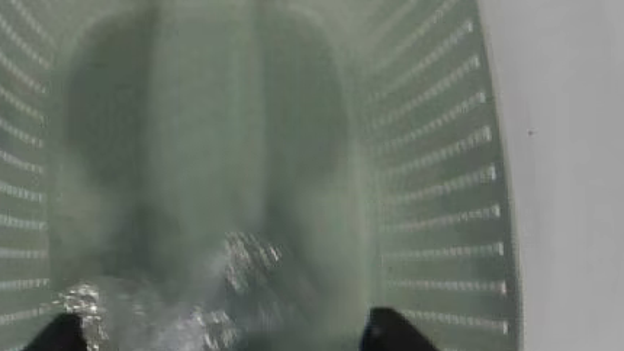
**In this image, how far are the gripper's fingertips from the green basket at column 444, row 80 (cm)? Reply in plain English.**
From the fingertips, the distance to the green basket at column 444, row 80 comes to 14.9 cm.

